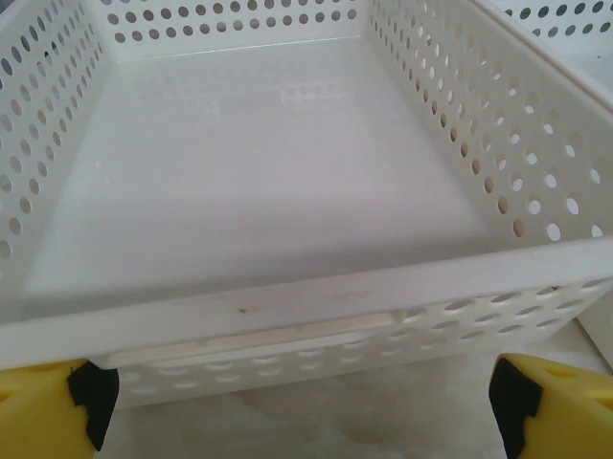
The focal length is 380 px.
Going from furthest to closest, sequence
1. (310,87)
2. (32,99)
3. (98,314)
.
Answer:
(310,87)
(32,99)
(98,314)

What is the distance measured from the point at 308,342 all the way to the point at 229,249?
91 millimetres

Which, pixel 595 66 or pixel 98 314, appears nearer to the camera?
pixel 98 314

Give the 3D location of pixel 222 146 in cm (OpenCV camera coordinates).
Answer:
(-5.1, -5.7, 24.8)

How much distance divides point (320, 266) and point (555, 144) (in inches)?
4.29

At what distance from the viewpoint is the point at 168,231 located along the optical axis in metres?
0.201

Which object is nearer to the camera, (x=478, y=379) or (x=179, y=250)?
(x=478, y=379)

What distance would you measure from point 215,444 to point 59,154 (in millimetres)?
197

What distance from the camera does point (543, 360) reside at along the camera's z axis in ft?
0.280

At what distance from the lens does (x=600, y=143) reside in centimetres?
12.4

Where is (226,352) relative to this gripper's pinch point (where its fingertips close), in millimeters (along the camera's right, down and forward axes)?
(-22, 1, 16)

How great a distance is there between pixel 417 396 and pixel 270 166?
0.492 feet

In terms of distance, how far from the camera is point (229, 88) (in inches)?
11.74

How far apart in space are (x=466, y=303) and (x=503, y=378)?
0.076 feet

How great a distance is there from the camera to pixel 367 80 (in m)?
0.295

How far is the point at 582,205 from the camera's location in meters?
0.133

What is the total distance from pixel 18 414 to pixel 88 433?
2.5 cm

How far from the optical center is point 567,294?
0.114 meters

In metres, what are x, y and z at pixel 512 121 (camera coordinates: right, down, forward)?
(0.094, -0.049, 0.165)

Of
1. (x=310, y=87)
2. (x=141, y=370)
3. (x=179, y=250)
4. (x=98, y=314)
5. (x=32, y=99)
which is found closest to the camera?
(x=98, y=314)

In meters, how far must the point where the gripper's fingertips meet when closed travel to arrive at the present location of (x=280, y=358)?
0.030

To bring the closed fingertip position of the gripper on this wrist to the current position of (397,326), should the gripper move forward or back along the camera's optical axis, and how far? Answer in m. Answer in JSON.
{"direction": "forward", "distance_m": 0.018}

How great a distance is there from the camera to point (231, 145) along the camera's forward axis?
0.816 ft

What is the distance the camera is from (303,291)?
8.2 centimetres

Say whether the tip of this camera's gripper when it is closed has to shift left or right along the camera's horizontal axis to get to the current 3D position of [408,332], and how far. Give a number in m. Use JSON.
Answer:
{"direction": "right", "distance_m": 0.033}

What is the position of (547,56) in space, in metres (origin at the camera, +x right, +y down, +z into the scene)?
(0.097, -0.069, 0.146)

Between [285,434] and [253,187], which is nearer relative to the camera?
[285,434]
